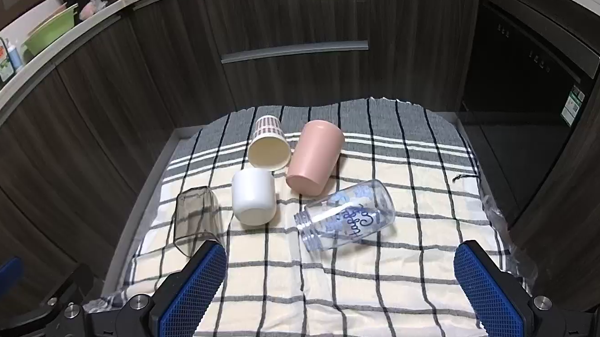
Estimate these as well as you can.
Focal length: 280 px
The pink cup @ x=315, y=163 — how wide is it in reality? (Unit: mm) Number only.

68

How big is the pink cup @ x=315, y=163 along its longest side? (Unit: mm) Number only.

121

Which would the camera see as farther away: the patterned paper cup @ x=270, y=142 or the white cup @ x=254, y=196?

patterned paper cup

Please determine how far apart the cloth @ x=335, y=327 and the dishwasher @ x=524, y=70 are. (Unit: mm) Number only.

738

